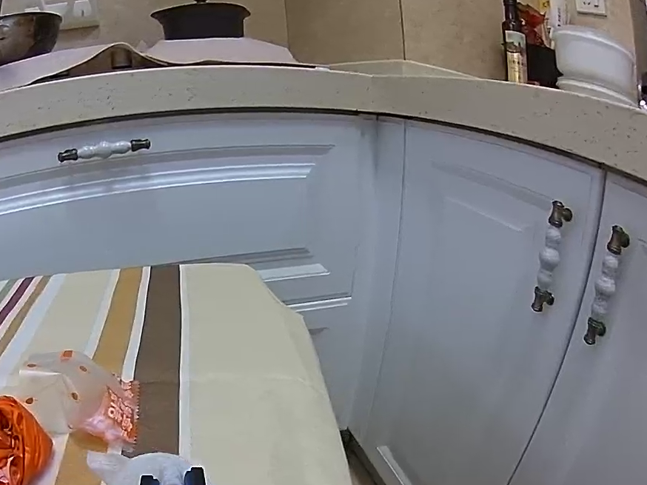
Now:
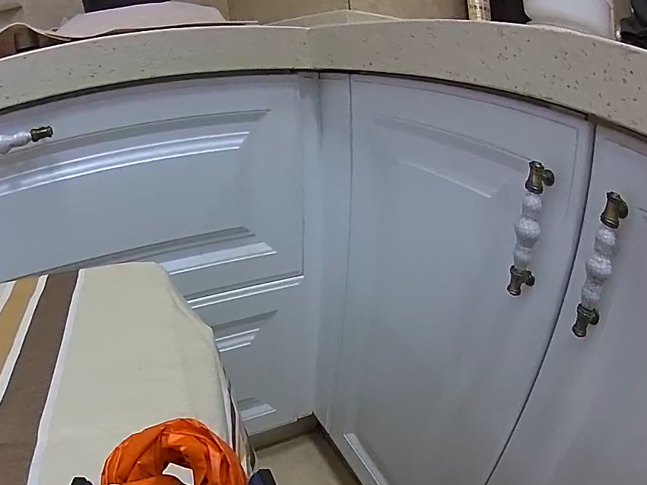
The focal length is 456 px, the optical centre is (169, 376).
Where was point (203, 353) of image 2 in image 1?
[302, 331]
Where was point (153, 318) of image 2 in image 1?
[257, 303]
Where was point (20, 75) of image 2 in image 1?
[126, 90]
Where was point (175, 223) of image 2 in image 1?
[246, 238]
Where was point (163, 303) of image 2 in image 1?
[266, 298]
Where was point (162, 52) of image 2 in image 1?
[250, 85]
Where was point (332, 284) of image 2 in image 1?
[377, 306]
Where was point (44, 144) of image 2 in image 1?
[140, 155]
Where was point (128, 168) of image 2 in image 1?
[211, 185]
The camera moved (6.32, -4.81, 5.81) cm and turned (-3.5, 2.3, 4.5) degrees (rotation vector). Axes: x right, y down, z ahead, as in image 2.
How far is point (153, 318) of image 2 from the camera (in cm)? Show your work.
Match in image 1: (257, 303)
Lens distortion: small
With the camera's turn undone = (257, 303) rotated by (3.5, -2.3, -4.5) degrees = (232, 269)
Disparity in x = 232 - 153 = 79 px
Pixels from centre = 232 - 169 = 63 px
Depth = (focal length * move right - pixels from centre * move ahead) / disparity = (456 * 6.32 - 63 * 5.81) / 79 = (2881.92 - 366.03) / 79 = 2515.89 / 79 = 31.8 cm
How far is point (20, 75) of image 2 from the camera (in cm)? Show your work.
Match in image 1: (126, 90)
Lens distortion: too large to triangulate
Depth by eye ≈ 40.2 cm
